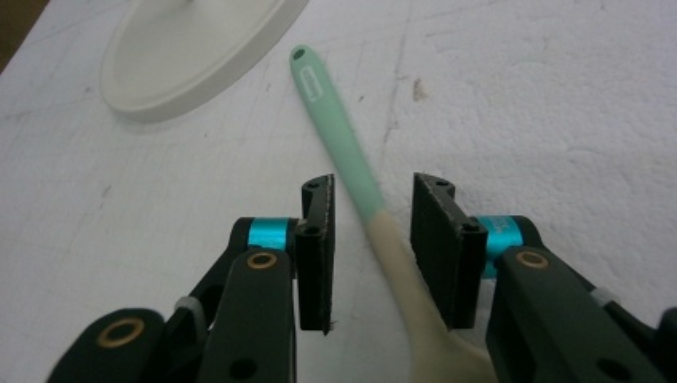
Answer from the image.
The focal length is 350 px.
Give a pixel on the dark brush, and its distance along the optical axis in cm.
No dark brush in view, so I can't say.
Which has more distance from the camera: the point at x=395, y=244 or the point at x=457, y=232?
The point at x=395, y=244, it's more distant.
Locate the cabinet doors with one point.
I don't see the cabinet doors anywhere in the frame.
Is a spoon visible? (Y/N)
Y.
Please tell me the depth of the point at x=110, y=63 as seen from the camera.
About 26.5 cm from the camera.
